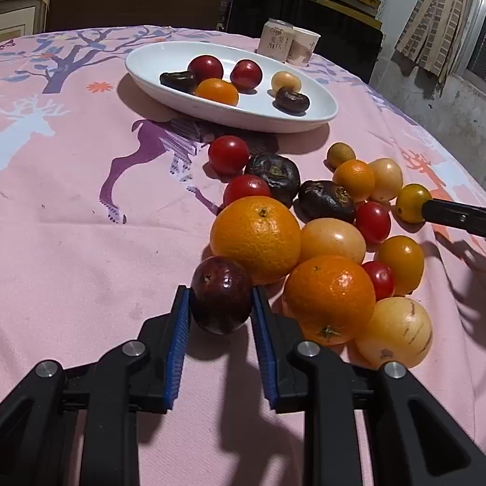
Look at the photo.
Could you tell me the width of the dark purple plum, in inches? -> 0.9in.
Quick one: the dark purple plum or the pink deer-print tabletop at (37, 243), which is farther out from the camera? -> The pink deer-print tabletop.
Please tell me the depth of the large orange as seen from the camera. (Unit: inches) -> 5.1in.
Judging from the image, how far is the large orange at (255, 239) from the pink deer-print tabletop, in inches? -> 4.6in.
